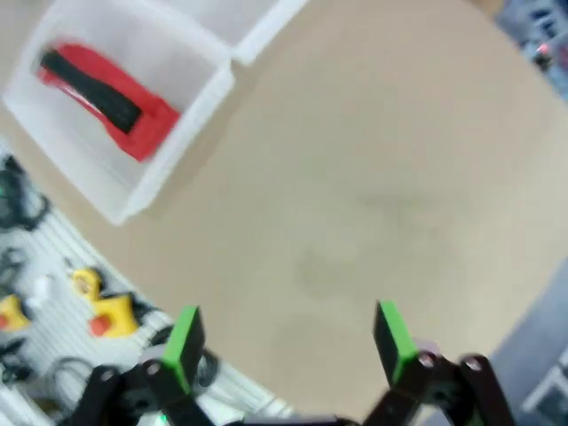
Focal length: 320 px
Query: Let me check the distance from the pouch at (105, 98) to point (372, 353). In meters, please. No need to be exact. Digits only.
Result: 0.43
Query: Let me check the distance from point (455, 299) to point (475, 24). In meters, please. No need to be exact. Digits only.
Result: 0.37
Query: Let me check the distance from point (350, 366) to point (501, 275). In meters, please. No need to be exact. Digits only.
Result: 0.24
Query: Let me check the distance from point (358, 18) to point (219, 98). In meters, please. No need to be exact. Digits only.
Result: 0.20
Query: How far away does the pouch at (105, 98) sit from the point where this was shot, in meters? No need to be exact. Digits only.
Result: 0.27
